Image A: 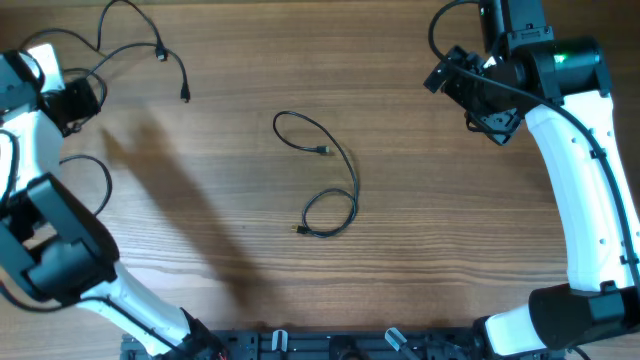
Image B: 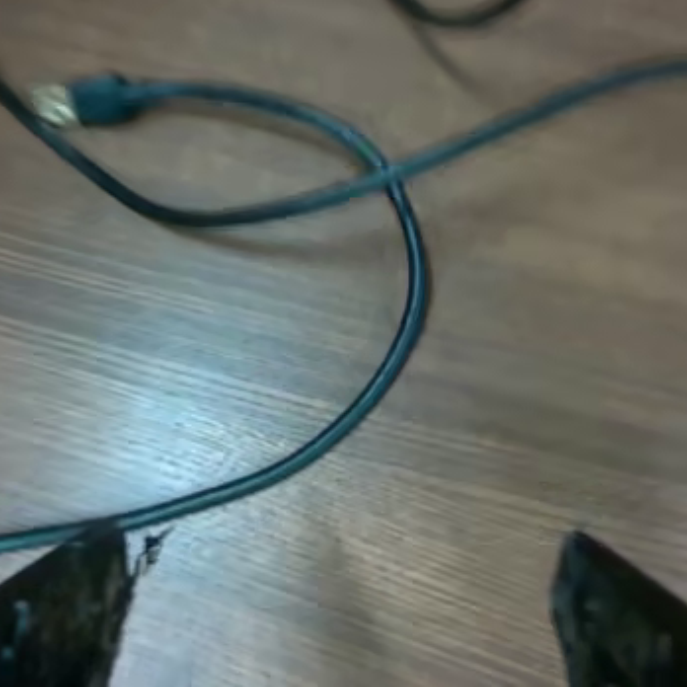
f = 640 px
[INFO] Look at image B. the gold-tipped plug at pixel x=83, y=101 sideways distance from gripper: 94 mm left
